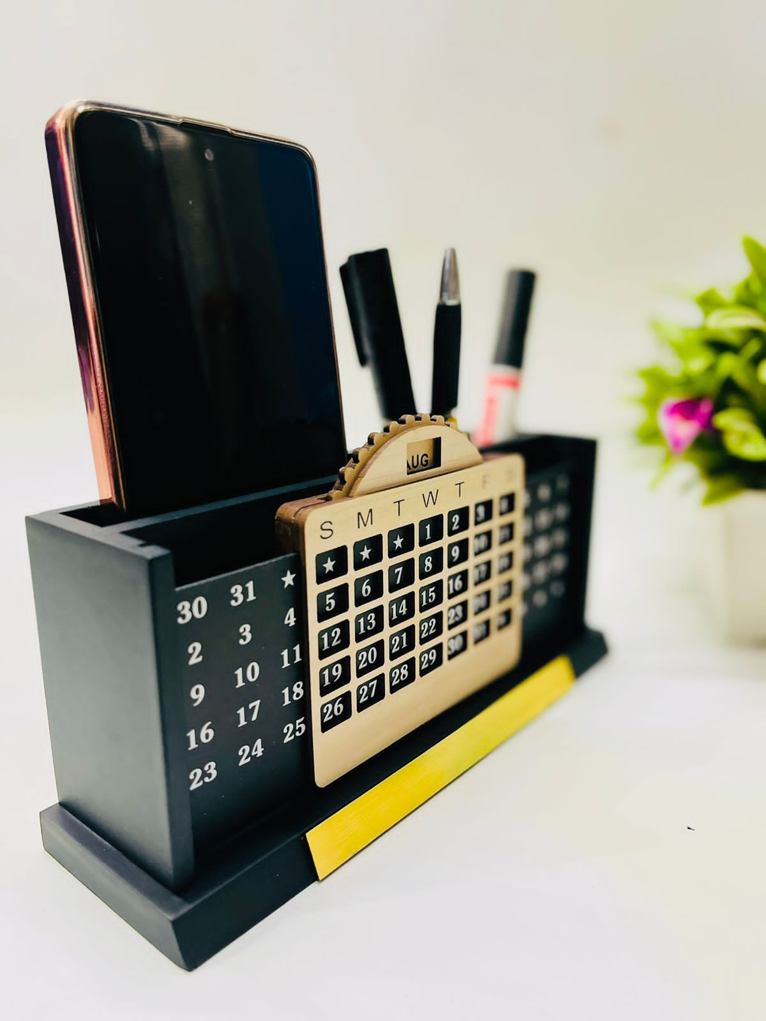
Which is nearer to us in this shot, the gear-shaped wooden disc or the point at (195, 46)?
gear-shaped wooden disc
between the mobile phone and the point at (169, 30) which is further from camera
point at (169, 30)
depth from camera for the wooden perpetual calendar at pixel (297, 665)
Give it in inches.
13.6
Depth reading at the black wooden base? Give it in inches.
13.1
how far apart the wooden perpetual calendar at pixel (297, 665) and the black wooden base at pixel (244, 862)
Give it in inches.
2.3
